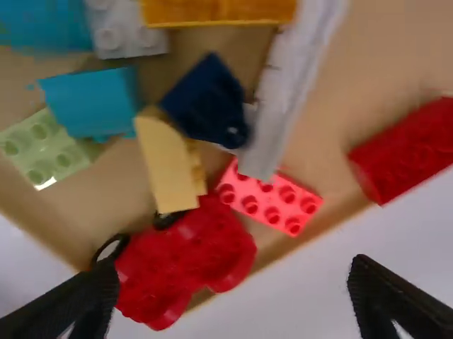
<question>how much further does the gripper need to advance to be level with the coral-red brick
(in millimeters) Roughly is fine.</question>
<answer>Approximately 73 mm</answer>
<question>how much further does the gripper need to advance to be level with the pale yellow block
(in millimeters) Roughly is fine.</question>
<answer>Approximately 48 mm</answer>
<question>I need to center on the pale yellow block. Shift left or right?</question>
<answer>Left</answer>
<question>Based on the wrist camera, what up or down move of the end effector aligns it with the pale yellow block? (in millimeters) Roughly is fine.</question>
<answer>19 mm up</answer>
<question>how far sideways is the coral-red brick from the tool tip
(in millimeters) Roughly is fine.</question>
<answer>22 mm to the right</answer>
